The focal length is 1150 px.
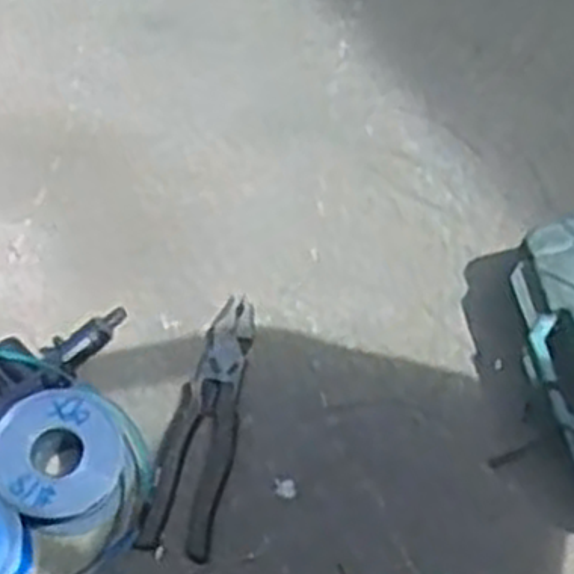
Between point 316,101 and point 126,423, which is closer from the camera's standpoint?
point 126,423

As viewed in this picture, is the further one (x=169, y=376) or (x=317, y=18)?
(x=317, y=18)

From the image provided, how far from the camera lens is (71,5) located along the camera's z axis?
1.095m

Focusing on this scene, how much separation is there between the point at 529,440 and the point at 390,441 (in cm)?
10.9

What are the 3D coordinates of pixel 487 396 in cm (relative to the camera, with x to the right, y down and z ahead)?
(16.0, 8.7, 90.9)

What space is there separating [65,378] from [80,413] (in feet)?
0.162

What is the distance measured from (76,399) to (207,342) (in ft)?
0.378

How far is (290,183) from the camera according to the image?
0.996m

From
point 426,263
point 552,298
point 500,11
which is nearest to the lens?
point 552,298

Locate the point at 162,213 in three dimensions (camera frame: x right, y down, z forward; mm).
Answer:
(-105, -61, 989)

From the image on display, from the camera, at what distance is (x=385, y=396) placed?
0.918m

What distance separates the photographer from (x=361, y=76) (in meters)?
1.038

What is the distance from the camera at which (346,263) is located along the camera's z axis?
0.961 m

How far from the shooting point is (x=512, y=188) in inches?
39.04

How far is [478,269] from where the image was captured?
958 mm

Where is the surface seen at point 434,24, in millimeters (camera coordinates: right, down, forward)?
(134, -236, 1058)

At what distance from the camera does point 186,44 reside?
1069 mm

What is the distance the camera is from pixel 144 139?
1021mm

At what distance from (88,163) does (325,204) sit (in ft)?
0.684

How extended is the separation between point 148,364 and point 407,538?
250 mm

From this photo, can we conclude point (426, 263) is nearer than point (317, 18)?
Yes

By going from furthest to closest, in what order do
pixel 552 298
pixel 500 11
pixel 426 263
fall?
pixel 500 11 > pixel 426 263 > pixel 552 298

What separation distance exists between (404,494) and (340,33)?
42.7 cm
